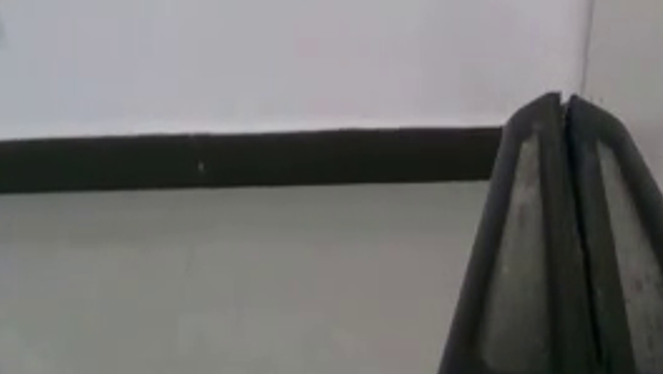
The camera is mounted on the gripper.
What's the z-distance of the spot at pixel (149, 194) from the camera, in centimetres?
Around 76.8 cm

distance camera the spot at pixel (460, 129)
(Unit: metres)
Around 0.699 m

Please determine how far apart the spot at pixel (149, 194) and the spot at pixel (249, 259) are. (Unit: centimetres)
Around 12.1 cm

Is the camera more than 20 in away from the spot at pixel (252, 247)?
Yes

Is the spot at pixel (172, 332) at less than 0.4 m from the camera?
No

